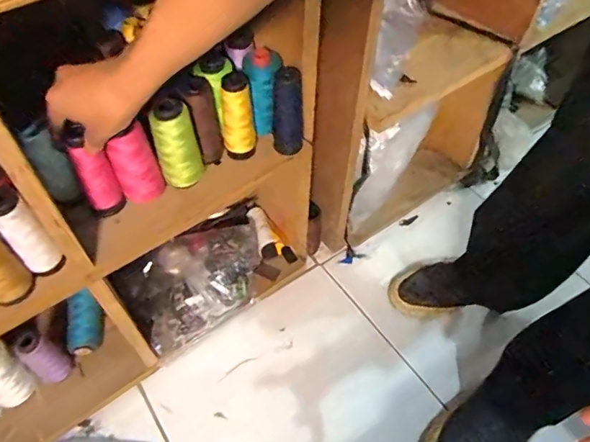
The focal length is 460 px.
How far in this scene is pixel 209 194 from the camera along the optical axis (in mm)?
595

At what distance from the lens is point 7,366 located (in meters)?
0.662

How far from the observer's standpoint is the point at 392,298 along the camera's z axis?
895mm

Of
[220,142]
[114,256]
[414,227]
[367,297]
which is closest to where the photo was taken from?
[114,256]

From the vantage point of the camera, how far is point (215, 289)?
77.3cm

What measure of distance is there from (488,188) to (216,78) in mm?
747

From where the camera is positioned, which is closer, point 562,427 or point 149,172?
point 149,172

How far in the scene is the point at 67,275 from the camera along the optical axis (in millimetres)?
523

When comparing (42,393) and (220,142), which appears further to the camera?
(42,393)

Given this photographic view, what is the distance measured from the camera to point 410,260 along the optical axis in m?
0.969

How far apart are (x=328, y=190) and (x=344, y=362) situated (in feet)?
1.052

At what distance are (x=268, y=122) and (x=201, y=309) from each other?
0.334 meters

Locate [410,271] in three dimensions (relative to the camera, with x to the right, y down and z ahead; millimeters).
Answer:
(231, 101, 941)

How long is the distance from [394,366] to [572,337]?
0.285 meters

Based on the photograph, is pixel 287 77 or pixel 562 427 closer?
pixel 287 77

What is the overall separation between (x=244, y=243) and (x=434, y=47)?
0.462 metres

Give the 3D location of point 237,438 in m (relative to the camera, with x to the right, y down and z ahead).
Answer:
(-0.093, 0.350, 0.741)

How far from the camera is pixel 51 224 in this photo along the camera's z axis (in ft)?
1.422

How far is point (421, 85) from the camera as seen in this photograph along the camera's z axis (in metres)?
0.745

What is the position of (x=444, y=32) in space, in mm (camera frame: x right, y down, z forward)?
(254, -322, 799)

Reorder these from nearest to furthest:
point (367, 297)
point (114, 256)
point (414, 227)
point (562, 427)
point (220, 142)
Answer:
1. point (114, 256)
2. point (220, 142)
3. point (562, 427)
4. point (367, 297)
5. point (414, 227)

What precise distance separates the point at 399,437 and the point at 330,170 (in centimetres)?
47.3

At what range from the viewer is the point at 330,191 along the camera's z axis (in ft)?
2.949
